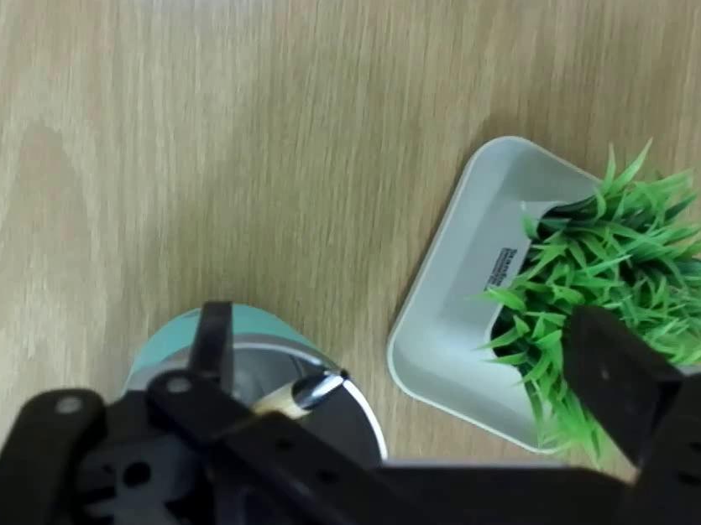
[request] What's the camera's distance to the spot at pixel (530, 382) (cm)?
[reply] approximately 25.6 centimeters
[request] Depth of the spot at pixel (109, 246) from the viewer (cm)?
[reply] approximately 26.6 centimeters
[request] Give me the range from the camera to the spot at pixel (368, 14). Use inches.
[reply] approximately 11.5 inches
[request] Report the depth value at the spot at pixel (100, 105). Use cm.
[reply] approximately 26.2 centimeters
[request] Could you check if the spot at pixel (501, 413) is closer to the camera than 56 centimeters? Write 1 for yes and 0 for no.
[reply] 1
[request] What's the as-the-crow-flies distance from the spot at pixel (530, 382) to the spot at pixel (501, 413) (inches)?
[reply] approximately 2.9 inches
